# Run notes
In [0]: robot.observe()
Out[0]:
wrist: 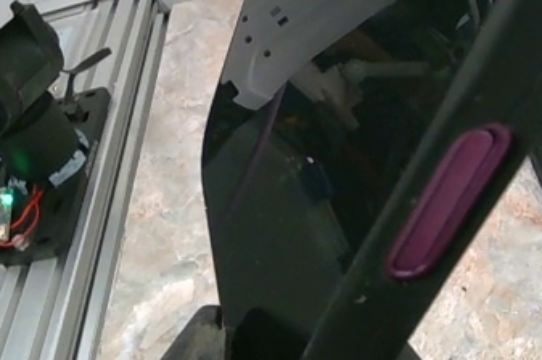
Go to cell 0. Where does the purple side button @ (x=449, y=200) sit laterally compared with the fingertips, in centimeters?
1.4 centimeters to the right

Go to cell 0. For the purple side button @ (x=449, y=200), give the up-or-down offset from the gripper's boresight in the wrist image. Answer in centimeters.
3.9 centimeters up

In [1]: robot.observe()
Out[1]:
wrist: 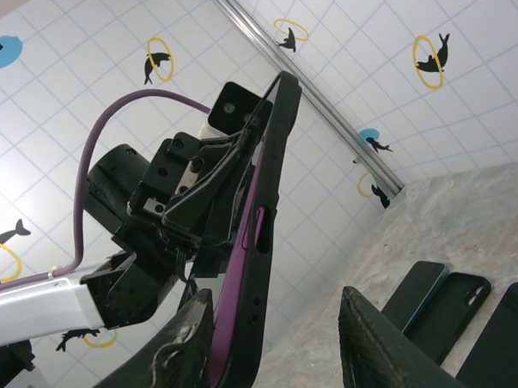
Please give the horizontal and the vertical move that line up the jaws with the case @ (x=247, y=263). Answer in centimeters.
1.0 centimeters to the left and 0.1 centimeters up

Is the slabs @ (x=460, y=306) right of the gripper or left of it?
right

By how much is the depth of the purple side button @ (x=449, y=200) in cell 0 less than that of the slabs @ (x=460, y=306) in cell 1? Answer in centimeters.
37.5 centimeters

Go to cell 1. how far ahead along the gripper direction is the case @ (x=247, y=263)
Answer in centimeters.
approximately 1.7 centimeters

